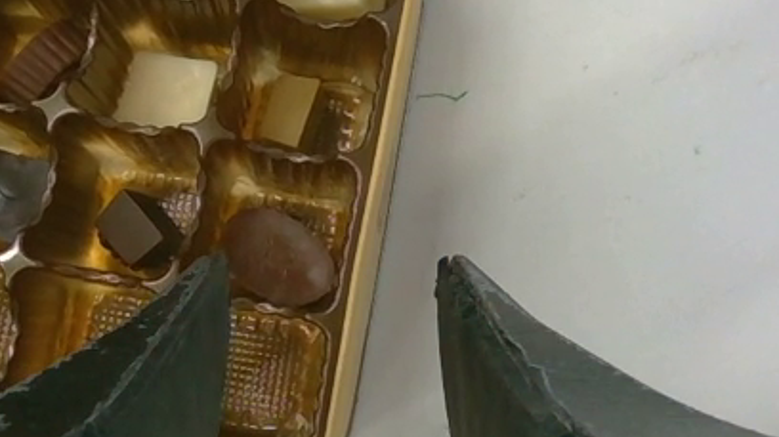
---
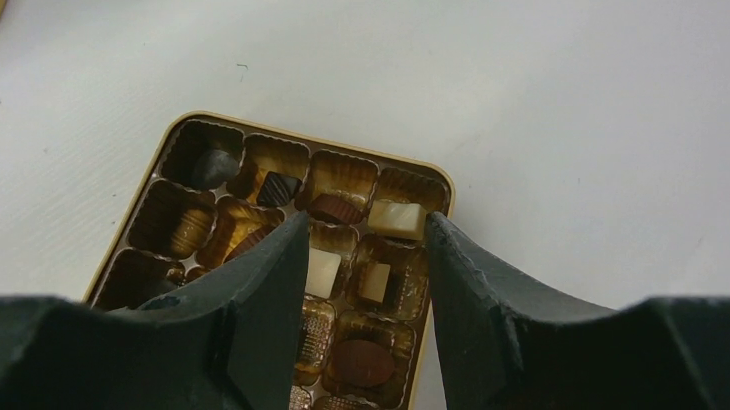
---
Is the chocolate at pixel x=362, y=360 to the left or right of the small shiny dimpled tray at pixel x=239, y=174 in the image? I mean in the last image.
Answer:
Right.
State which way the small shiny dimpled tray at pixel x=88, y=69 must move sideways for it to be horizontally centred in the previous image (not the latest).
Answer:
Right.
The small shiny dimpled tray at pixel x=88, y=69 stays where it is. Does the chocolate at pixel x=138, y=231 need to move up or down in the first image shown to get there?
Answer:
Up.
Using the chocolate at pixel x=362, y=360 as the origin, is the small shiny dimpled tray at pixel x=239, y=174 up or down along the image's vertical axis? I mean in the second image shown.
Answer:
Up.
